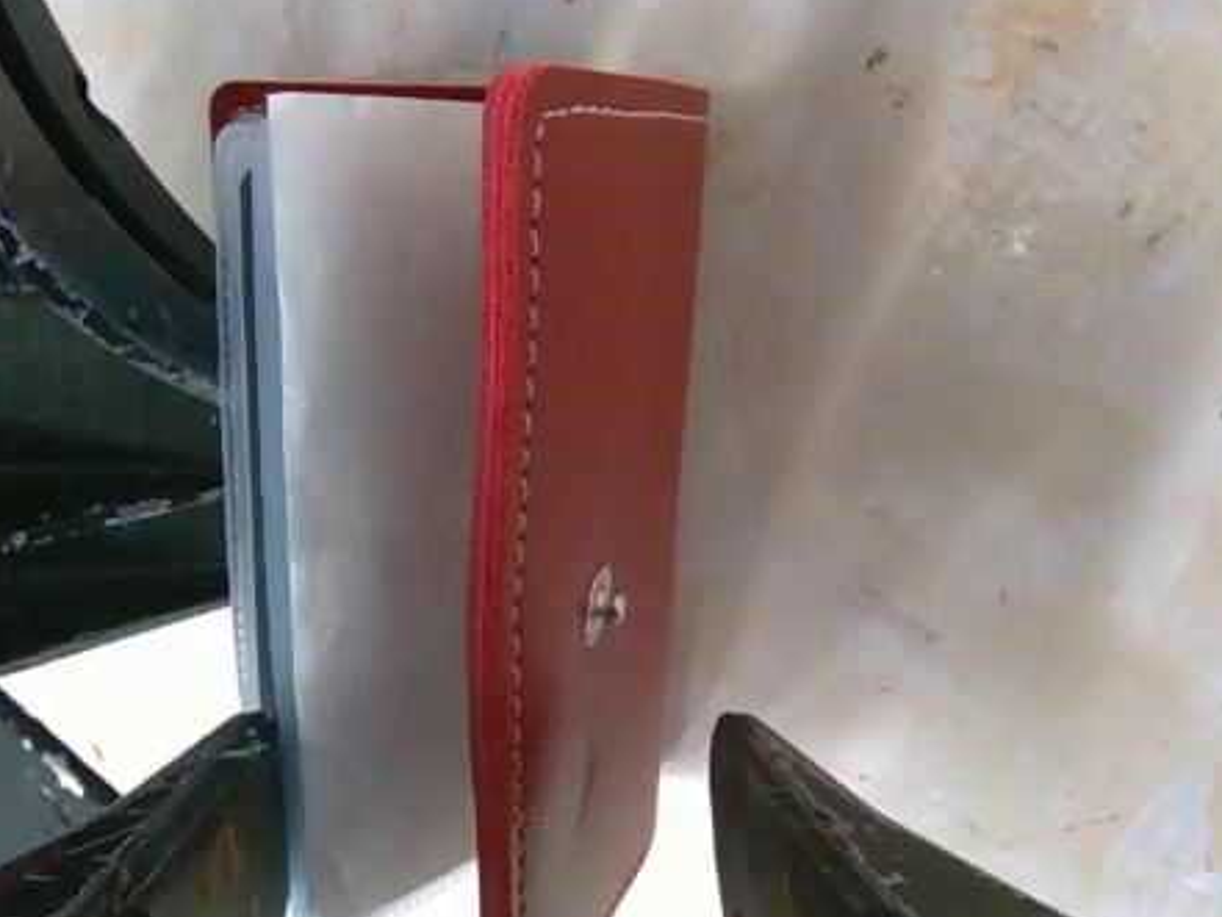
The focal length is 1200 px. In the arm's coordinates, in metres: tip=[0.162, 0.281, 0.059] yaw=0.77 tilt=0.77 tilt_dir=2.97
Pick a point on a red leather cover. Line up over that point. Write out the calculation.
Red leather cover: pixel (597, 134)
Spot straight below the gripper: (495, 735)
Error right in the picture ≈ 0.012 m
Error up in the picture ≈ 0.070 m
Picture right, in the arm's axes = (cos(yaw), sin(yaw)) = (cos(0.77), sin(0.77)) = (0.718, 0.696)
Picture up, in the arm's axes = (-sin(yaw), cos(yaw)) = (-0.696, 0.718)
Move = error right × picture right + error up × picture up = 0.012 × (0.718, 0.696) + 0.070 × (-0.696, 0.718) = (-0.040, 0.059) m
Goal = tip + move = (0.162, 0.281) + (-0.040, 0.059) = (0.122, 0.340) m
Length of the move = √((-0.040)² + 0.059²) = 0.071 m
Lined up before the move (within 0.02 m)? 0.071 ≥ 0.02, so no
